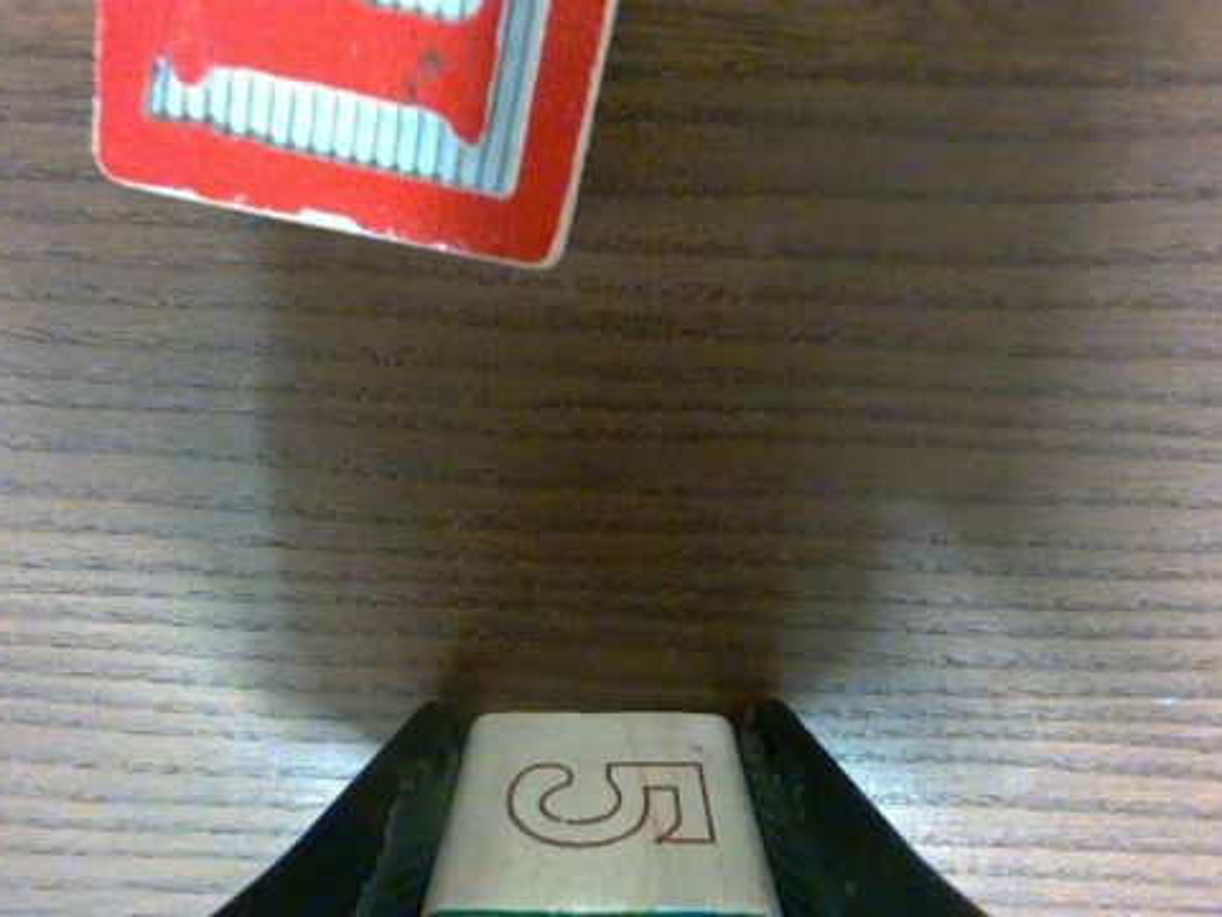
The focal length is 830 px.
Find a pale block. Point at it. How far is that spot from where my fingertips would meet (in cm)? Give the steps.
Where the fingertips would meet: pixel (577, 753), depth ≈ 9.5 cm
Pale block: pixel (599, 826), depth ≈ 7.4 cm
Ahead = object depth - fingertip depth = 7.4 - 9.5 = -2.1 cm
Right of the fingertips ≈ 0.2 cm
Down from the fingertips ≈ -0.1 cm
Distance = √(ahead² + right² + down²) = √((-2.1)² + 0.2² + (-0.1)²) = 2.1 cm
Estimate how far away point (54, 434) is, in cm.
8.5
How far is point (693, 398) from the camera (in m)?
0.084
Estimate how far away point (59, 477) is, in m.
0.086
